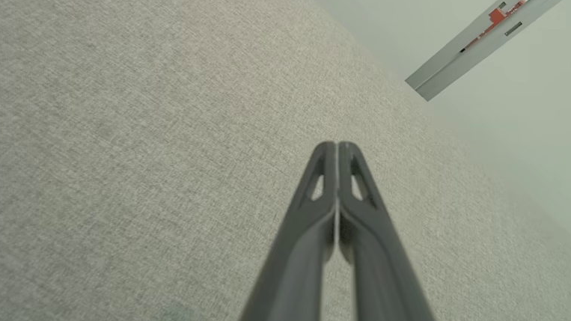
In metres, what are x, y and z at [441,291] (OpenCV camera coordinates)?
(0.112, 0.094, 0.256)

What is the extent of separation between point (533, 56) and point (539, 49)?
0.65 inches

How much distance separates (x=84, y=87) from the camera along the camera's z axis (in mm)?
189

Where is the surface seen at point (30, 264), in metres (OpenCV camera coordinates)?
(-0.095, 0.039, 0.146)

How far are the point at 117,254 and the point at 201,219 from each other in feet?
0.132

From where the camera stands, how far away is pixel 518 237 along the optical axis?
378mm

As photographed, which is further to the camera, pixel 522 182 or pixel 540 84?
pixel 522 182

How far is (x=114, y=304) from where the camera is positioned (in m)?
0.155

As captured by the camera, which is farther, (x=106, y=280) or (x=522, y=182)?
(x=522, y=182)

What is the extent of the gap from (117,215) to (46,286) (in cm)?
3.6

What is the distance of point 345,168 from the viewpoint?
3.58 inches

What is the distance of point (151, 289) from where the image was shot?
0.536ft

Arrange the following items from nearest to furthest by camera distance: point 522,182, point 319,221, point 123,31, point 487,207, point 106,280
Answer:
point 319,221
point 106,280
point 123,31
point 487,207
point 522,182

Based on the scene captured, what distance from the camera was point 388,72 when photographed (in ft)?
1.420

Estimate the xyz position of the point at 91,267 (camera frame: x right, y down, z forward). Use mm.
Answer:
(-77, 42, 156)

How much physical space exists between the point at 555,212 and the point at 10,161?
1075 millimetres

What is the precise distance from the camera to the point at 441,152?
379 millimetres

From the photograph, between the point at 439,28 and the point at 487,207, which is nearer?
the point at 487,207

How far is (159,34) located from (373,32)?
1.918 ft

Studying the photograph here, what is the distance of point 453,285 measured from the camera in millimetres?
265

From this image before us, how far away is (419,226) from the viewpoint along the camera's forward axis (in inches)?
11.00

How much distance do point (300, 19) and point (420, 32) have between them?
44.0cm

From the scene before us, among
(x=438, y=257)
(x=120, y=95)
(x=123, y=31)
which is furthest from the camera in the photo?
(x=438, y=257)
